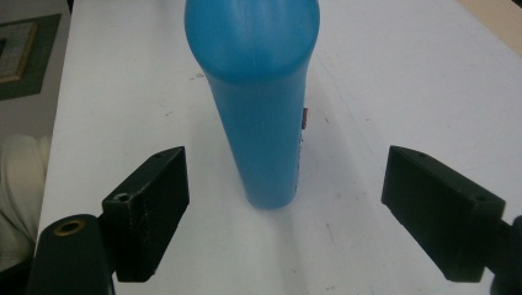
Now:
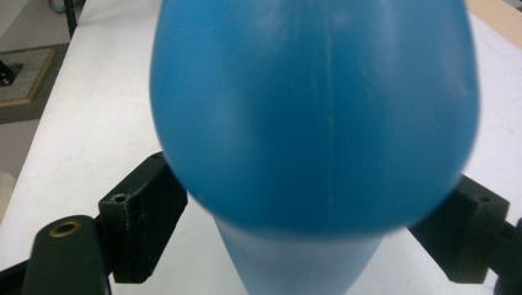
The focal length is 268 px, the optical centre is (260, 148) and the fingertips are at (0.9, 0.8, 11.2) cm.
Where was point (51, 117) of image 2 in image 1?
[70, 81]
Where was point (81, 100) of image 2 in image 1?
[93, 66]
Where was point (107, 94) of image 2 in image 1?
[114, 59]
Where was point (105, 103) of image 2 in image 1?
[114, 68]
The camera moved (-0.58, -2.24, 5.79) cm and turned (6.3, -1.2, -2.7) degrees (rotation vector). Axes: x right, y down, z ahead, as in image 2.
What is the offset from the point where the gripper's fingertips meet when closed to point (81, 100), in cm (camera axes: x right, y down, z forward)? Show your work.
In image 1: (93, 66)
Lens distortion: small
Corrected for the turn = (93, 66) rotated by (-6.3, 1.2, 2.7) degrees = (108, 91)
Shift in x = 108 - 81 = 27 px
Pixels from centre = 108 - 260 = -152 px
Depth = (focal length · move right - pixels from centre · move ahead) / shift = (268 · (-0.58) - (-152) · 5.79) / 27 = (-155.44 - (-880.08)) / 27 = 724.64 / 27 = 26.8 cm
Right of the camera ≈ -18.0 cm
Down from the camera ≈ -4.9 cm
From the fingertips = (right, down, depth) - fingertips = (-18.0, -4.9, 26.8) - (0.9, 0.8, 11.2) = (-18.9, -5.7, 15.6) cm
Between the fingers? no
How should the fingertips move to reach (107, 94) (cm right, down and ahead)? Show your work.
In image 1: (114, 59)
Lens distortion: small
Corrected for the turn = (114, 59) rotated by (-6.3, 1.2, 2.7) degrees = (129, 85)
Shift in x = 129 - 107 = 22 px
Pixels from centre = 129 - 260 = -131 px
Depth = (focal length · move right - pixels from centre · move ahead) / shift = (268 · (-0.58) - (-131) · 5.79) / 22 = (-155.44 - (-758.49)) / 22 = 603.05 / 22 = 27.4 cm
Right of the camera = (x - centre x) · depth / focal length = (107 - 260) · 27.4 / 268 = -15.6 cm
Down from the camera = (y - centre y) · depth / focal length = (94 - 148) · 27.4 / 268 = -5.5 cm
From the fingertips = (right, down, depth) - fingertips = (-15.6, -5.5, 27.4) - (0.9, 0.8, 11.2) = (-16.5, -6.3, 16.2) cm
Between the fingers? no
